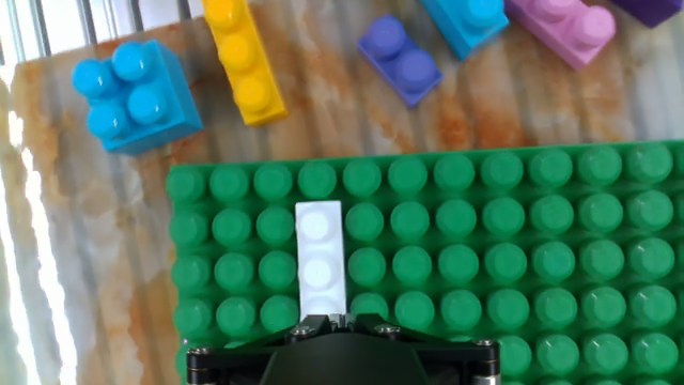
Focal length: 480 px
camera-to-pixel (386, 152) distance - 371 millimeters
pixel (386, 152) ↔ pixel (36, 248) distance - 292 millimeters
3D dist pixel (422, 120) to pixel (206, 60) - 175 millimeters
